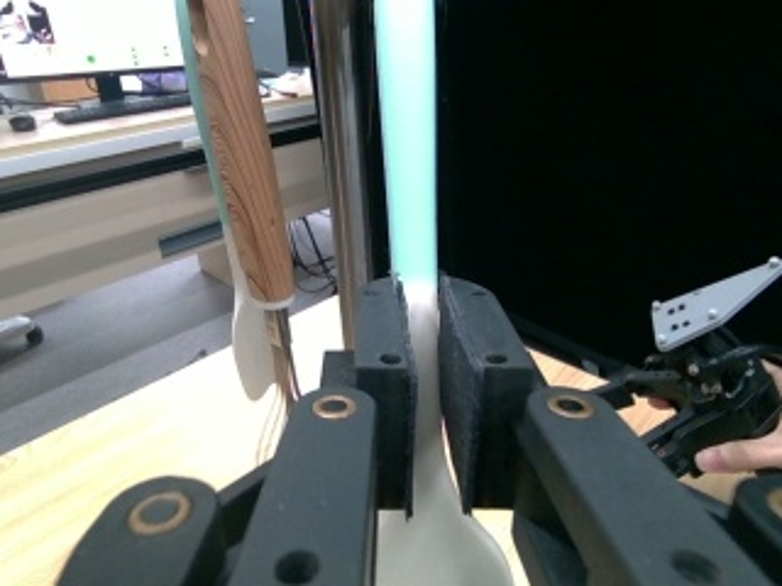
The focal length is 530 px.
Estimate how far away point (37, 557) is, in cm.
42.4
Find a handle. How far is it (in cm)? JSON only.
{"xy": [243, 157], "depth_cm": 17.7}
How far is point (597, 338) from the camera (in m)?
1.029
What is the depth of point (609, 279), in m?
0.973
